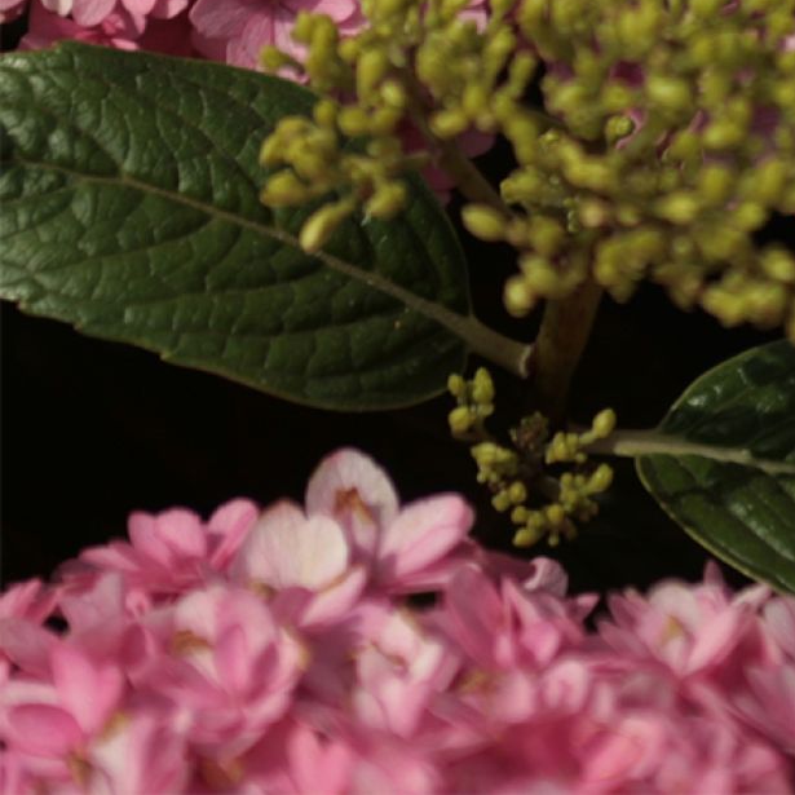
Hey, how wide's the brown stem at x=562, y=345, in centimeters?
0.6 centimeters
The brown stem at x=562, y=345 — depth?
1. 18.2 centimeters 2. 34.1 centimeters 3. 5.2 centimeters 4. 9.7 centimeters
2
